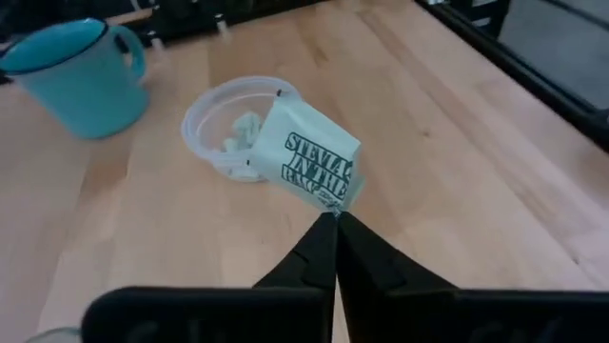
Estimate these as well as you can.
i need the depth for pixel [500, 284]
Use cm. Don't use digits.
Twenty centimetres.
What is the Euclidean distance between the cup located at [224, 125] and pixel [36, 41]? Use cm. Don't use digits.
Twenty-four centimetres.
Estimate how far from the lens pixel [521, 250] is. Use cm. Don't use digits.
Twenty-two centimetres.
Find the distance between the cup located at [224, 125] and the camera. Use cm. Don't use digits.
Thirty centimetres.
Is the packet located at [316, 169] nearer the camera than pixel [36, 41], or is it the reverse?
The packet located at [316, 169].
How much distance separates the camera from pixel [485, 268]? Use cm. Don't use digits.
Twenty-one centimetres.
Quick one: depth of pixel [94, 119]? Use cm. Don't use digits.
Thirty-four centimetres.
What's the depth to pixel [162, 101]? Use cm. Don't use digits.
Forty centimetres.
